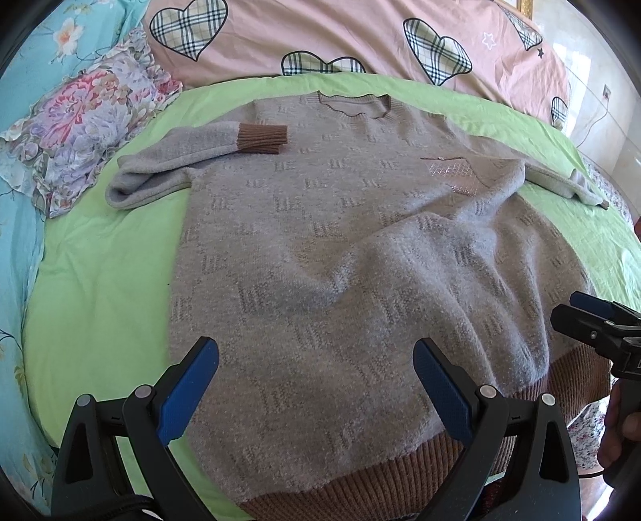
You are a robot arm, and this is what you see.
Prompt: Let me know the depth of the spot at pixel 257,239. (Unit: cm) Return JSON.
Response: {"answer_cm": 22.3}

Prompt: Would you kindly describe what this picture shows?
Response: A greyish-beige knit sweater with brown ribbed trim lies spread out on a green sheet, with patterned pillows behind it and black and blue gripper jaws in the foreground.

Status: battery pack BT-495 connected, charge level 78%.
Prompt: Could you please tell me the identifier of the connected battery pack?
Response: It is BT-495.

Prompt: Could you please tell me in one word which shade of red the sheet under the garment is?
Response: Green

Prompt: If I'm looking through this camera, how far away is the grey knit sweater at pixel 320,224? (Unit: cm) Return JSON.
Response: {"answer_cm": 24.5}

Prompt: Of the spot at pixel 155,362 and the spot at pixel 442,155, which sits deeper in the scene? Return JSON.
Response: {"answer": "spot at pixel 442,155"}

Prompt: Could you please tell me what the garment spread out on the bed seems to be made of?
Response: It seems to be made of a soft knitted fabric, possibly wool or a similar yarn.

